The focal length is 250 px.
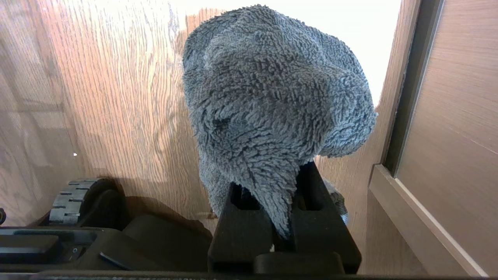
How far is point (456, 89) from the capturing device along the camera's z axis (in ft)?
1.055

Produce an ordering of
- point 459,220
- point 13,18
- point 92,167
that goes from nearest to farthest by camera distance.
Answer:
point 459,220, point 13,18, point 92,167

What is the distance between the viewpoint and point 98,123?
476mm

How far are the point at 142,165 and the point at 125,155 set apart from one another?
3.9cm

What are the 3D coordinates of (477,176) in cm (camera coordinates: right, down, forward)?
(27.0, 4.0, 29.4)

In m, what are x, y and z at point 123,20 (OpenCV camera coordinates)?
(-0.204, -0.196, 0.400)

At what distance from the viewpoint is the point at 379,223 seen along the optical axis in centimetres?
53.9

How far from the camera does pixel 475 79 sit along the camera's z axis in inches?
11.67

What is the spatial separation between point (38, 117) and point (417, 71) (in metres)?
0.683

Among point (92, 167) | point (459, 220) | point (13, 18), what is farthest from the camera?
point (92, 167)

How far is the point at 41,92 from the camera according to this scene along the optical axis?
456 millimetres

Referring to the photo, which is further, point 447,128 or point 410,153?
point 410,153

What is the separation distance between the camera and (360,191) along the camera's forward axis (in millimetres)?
517

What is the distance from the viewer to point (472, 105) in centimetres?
30.0

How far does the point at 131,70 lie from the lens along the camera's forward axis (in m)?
0.432

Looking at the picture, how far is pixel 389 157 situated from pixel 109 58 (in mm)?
532

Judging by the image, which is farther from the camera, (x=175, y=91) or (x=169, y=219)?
(x=169, y=219)

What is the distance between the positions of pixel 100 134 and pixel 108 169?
0.079 meters

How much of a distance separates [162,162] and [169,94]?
14.4 centimetres

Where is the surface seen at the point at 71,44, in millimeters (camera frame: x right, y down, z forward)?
(-300, -165, 419)

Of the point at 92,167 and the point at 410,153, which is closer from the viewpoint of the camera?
the point at 410,153

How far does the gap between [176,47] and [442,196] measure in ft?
1.504

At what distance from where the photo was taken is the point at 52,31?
0.411m
